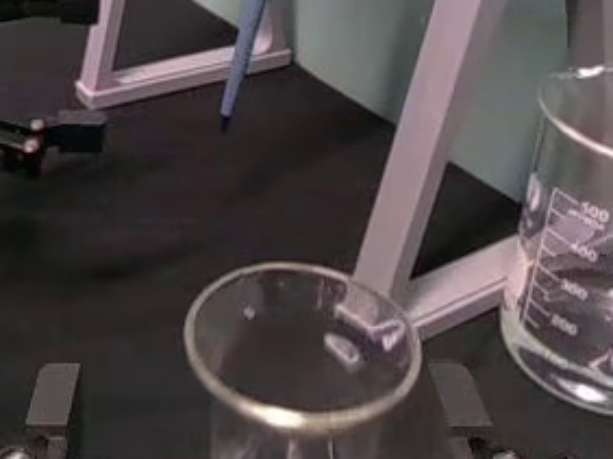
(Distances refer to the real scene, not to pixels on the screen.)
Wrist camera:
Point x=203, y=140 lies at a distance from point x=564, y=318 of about 10.4 inches.
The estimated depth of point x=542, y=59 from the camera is 18.2 inches.
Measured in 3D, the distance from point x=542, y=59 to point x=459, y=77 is 6.0 inches.
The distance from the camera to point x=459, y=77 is 12.9 inches.
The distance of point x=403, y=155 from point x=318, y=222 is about 5.0 inches.
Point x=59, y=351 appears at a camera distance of 14.7 inches.
